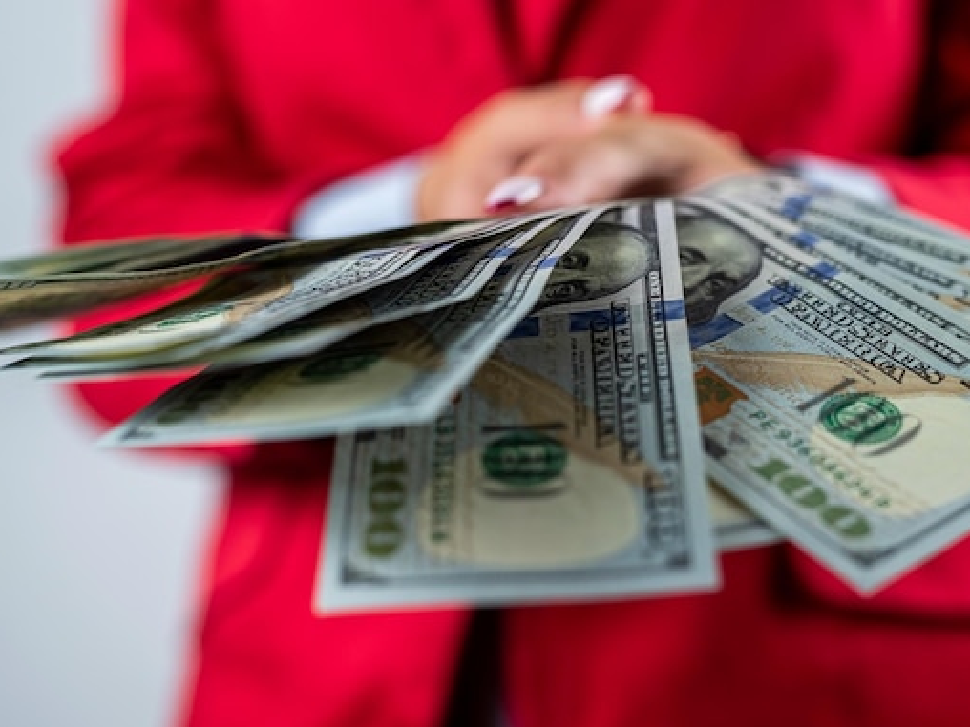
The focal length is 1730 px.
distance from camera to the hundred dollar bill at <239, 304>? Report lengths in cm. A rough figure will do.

~36 centimeters

